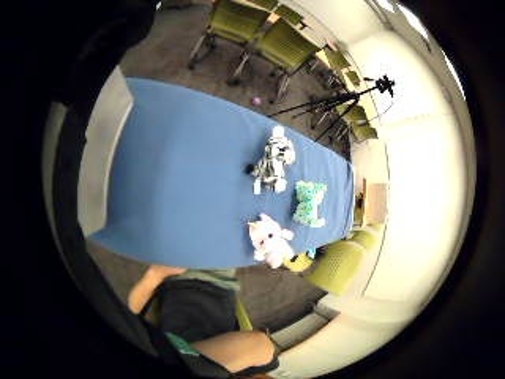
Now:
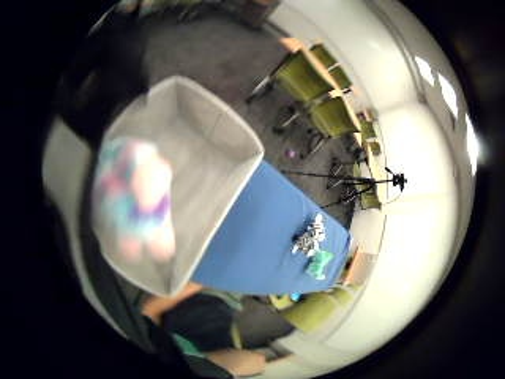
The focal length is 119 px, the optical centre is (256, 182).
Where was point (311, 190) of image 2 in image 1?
hidden
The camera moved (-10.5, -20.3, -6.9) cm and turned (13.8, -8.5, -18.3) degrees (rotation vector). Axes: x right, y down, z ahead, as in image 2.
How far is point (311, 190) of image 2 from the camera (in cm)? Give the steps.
Match in image 1: hidden, so can't triangulate
Depth by eye ≈ 150.9 cm
